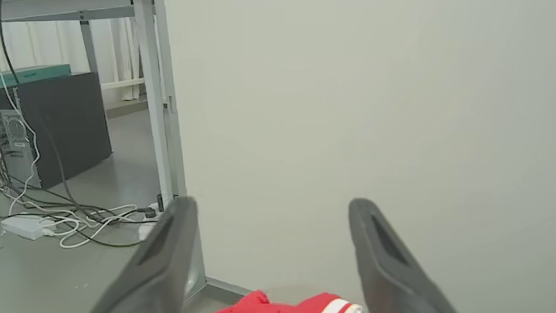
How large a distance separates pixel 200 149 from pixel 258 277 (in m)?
0.308

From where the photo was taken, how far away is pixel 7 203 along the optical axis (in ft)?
5.381

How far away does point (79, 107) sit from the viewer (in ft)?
6.112

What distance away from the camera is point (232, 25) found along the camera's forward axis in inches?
28.23

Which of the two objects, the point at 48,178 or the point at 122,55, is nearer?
the point at 48,178

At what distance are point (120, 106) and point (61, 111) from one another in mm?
1534

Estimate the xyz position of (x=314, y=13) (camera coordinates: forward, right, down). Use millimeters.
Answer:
(639, 58, -226)

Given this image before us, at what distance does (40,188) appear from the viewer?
170.5 centimetres

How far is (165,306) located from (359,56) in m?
0.593

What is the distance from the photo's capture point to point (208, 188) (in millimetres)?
862

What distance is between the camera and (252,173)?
0.790m

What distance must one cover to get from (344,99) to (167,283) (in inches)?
23.64

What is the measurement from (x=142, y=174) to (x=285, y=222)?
1281 mm

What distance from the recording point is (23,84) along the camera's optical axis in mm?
1578

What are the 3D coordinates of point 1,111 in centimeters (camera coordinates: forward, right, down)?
(164.7, -114.5, -18.7)

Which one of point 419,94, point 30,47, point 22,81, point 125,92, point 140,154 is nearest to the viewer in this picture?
point 419,94

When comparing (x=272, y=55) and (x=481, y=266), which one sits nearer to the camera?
(x=481, y=266)

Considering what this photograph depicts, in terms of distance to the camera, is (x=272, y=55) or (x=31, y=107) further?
(x=31, y=107)

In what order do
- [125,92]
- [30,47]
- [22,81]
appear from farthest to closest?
[125,92]
[30,47]
[22,81]

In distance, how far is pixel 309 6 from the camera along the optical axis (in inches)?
25.17

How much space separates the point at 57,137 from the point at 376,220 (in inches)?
76.37

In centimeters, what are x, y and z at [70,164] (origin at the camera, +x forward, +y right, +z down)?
(183.1, -95.8, 3.9)

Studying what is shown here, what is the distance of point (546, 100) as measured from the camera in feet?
1.691
